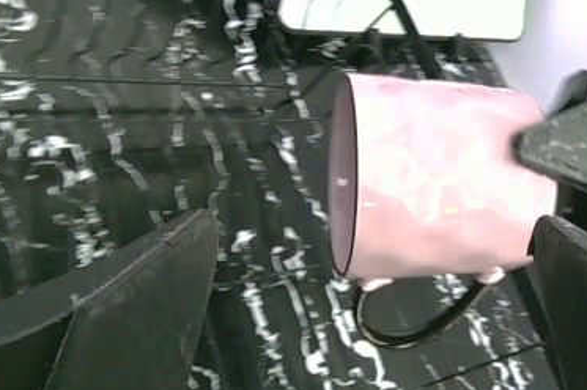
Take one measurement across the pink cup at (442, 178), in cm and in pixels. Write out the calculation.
True span ≈ 7.9 cm
Opposite edges: (442, 82), (442, 272)
Apparent span = 272 - 82 = 190 px
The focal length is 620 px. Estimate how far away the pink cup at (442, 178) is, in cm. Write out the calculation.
Distance = focal length · true span / apparent span = 620 · 7.9 / 190 = 25.8 cm
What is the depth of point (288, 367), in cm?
45.2
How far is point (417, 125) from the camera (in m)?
0.240
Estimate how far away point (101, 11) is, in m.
0.507
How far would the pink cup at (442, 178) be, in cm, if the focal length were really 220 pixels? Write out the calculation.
Distance = focal length · true span / apparent span = 220 · 7.9 / 190 = 9.1 cm
